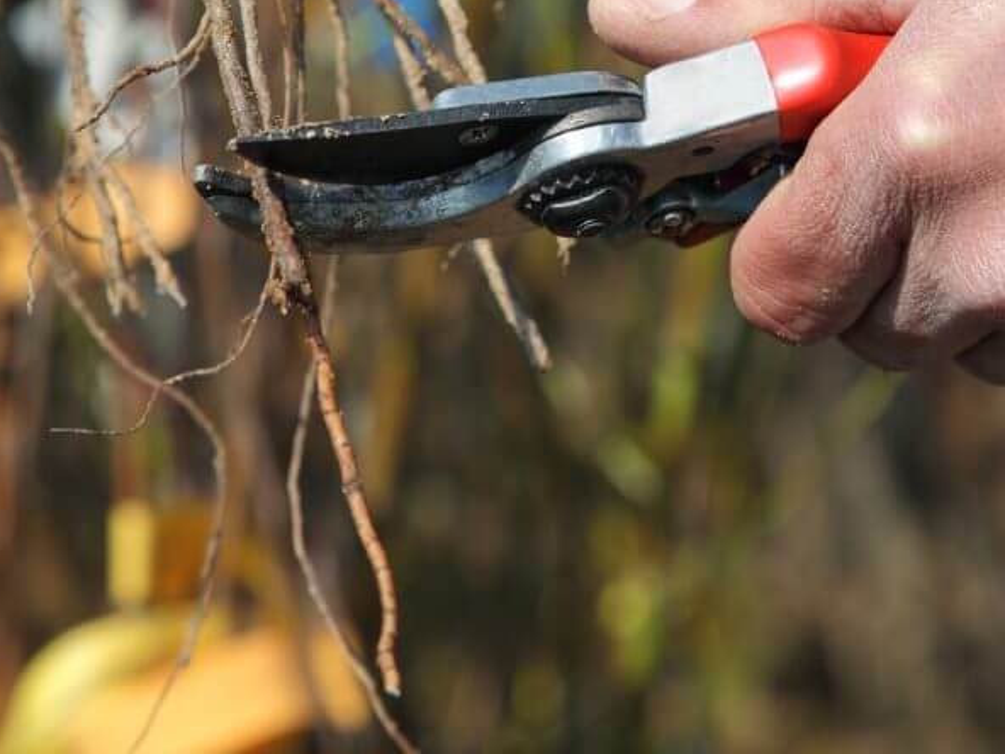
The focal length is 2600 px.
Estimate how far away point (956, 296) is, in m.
0.527
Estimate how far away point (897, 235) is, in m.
0.523
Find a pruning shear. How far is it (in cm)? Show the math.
Location: (561, 151)
Opposite edges: (214, 208), (876, 60)
Size in the image = sqrt((876 - 214)**2 + (208 - 60)**2) = 678 px
Actual size ~ 13.1 cm
Depth = focal length * actual size / size in the image = 2600 * 13.1 / 678 = 50.2 cm
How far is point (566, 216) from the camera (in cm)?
50.9
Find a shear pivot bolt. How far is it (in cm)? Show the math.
Location: (583, 201)
Opposite edges: (525, 213), (637, 189)
Size in the image = sqrt((637 - 525)**2 + (213 - 189)**2) = 115 px
Actual size ~ 2.2 cm
Depth = focal length * actual size / size in the image = 2600 * 2.2 / 115 = 49.7 cm
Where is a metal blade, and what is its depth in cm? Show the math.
Location: (432, 129)
Opposite edges: (248, 160), (639, 89)
Size in the image = sqrt((639 - 248)**2 + (160 - 89)**2) = 397 px
Actual size ~ 7.5 cm
Depth = focal length * actual size / size in the image = 2600 * 7.5 / 397 = 49.1 cm
